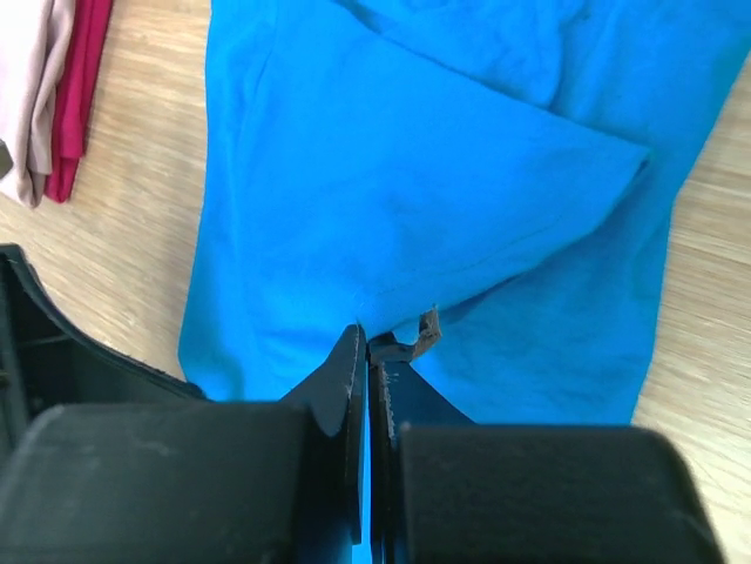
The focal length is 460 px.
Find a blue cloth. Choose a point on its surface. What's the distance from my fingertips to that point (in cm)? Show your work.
Where the fingertips would meet: at (368, 337), depth ≈ 14.9 cm
Blue cloth: at (478, 159), depth ≈ 18.5 cm
Forward = object depth - fingertip depth = 18.5 - 14.9 = 3.6 cm
Right of the fingertips ≈ 4.3 cm
Down from the fingertips ≈ -6.7 cm
Straight-line distance = sqrt(forward^2 + right^2 + down^2) = sqrt(3.6^2 + 4.3^2 + (-6.7)^2) = 8.7 cm
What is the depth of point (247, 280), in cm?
23.6
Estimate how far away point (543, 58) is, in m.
0.174
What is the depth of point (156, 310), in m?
0.291
